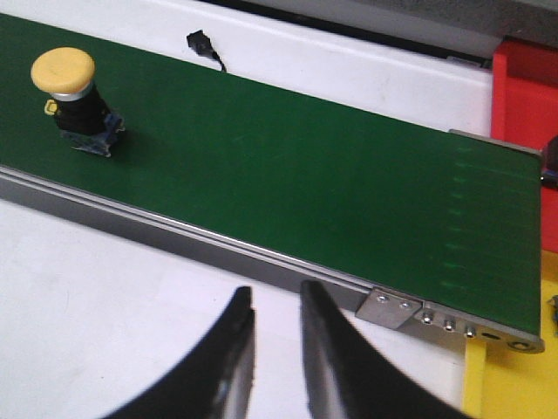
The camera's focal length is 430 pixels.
[request] If the yellow button near column 64, row 69 were shoved to the right across the picture, would it head toward the edge or the middle?
[reply] The middle.
[request] Rotate the picture 90 degrees anticlockwise: which edge, bottom or top, is the yellow button near column 64, row 69 now closer to?
[reply] Bottom.
